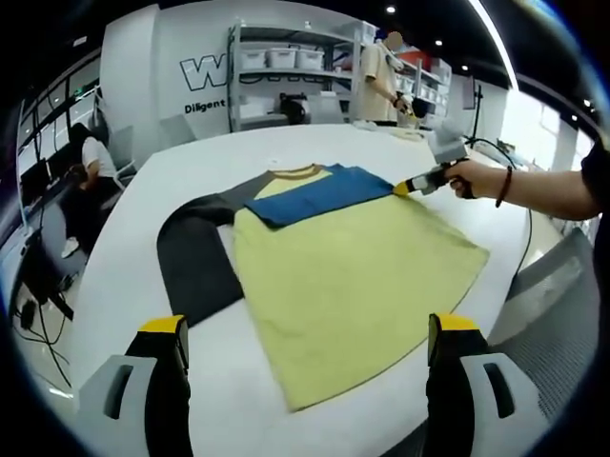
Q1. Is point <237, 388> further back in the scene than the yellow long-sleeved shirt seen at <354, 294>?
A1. no

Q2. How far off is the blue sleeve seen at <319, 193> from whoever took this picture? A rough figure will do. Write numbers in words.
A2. three hundred eighty-one millimetres

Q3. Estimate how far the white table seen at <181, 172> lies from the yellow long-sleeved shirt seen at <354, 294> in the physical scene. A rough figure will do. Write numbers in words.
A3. five hundred sixty-eight millimetres

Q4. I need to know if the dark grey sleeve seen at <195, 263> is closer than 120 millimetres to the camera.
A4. no

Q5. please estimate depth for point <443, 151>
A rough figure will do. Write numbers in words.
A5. two hundred sixty-eight millimetres

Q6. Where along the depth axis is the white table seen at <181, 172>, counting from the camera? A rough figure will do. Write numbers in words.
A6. four hundred ninety-seven millimetres

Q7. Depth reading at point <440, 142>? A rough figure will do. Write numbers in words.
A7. two hundred sixty-seven millimetres

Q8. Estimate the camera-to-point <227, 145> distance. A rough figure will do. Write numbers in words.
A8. seven hundred twenty-three millimetres

